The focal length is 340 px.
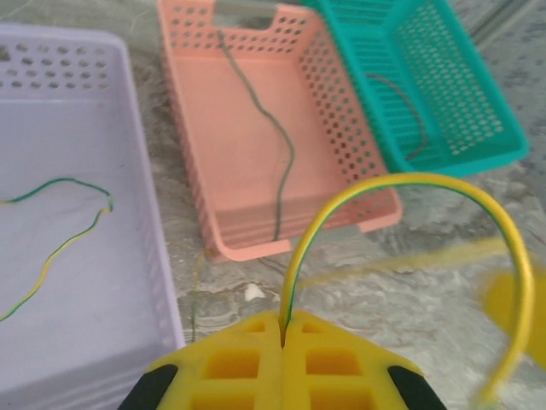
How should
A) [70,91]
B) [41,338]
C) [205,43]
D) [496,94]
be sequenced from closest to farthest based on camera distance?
[41,338]
[70,91]
[205,43]
[496,94]

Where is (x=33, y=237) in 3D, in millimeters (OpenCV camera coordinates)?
(-218, 28, 296)

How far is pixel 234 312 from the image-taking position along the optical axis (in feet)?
1.117

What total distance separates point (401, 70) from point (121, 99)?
47.2cm

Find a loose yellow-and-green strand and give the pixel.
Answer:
[60,249]

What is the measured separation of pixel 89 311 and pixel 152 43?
1.068ft

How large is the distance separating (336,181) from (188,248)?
21.0cm

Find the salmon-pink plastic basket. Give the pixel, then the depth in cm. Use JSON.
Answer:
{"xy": [222, 144], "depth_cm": 40.1}

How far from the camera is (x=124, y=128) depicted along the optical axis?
36.0cm

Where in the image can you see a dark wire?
(288, 142)

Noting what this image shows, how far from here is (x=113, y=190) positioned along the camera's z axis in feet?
1.101

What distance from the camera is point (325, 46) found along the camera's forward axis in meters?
0.428

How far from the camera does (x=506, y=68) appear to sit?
2.311 feet

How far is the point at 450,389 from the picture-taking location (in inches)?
15.81

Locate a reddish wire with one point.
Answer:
(421, 127)

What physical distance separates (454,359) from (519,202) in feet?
1.105

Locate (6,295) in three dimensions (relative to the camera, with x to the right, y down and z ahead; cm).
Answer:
(-22.5, 7.4, 27.5)

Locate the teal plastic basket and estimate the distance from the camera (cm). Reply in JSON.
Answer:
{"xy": [444, 78], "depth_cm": 54.0}

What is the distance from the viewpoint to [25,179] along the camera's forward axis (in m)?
0.310

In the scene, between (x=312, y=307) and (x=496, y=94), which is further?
(x=496, y=94)

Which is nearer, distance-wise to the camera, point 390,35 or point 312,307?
point 312,307

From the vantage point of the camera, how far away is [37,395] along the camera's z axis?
0.261 meters
